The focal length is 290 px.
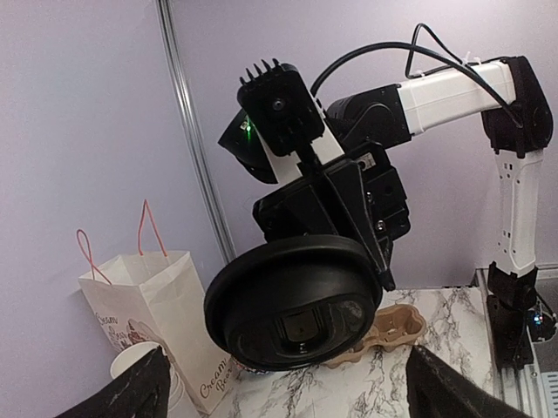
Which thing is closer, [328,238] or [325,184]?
[328,238]

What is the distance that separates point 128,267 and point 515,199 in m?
0.683

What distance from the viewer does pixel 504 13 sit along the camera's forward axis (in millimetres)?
388

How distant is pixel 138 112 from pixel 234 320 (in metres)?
0.726

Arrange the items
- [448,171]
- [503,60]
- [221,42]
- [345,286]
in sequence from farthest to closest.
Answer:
[221,42], [448,171], [503,60], [345,286]

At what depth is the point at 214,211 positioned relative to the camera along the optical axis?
89.5 centimetres

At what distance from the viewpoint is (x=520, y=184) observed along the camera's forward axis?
1.008 ft

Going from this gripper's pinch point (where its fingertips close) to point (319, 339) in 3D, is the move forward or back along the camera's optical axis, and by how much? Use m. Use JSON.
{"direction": "forward", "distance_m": 0.039}

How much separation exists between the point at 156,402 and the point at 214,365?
42.8 centimetres

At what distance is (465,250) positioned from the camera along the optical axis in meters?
0.622

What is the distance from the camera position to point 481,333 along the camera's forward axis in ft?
1.419

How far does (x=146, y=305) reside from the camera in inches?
14.13

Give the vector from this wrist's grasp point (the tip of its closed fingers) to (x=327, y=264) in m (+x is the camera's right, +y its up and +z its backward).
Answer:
(0.016, 0.033, -0.025)

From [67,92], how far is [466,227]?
37.91 inches

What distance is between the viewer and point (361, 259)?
121 mm

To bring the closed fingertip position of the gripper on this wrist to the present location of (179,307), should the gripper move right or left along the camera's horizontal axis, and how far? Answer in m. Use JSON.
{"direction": "left", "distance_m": 0.159}

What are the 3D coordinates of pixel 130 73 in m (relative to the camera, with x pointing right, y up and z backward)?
(-0.403, 0.370, -0.638)

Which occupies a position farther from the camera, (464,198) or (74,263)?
(464,198)

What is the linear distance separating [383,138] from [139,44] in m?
0.755

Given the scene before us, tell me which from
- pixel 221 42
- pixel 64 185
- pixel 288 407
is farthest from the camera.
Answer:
pixel 221 42

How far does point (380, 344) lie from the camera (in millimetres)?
454

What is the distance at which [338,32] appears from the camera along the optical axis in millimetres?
566

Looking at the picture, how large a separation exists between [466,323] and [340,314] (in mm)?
509

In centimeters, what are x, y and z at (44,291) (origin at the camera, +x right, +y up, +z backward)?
(-47.2, -15.0, -43.4)

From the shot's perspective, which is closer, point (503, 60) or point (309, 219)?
point (309, 219)

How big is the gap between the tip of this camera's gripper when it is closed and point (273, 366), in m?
0.051

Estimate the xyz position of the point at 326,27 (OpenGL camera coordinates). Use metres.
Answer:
(0.095, 0.426, -0.572)
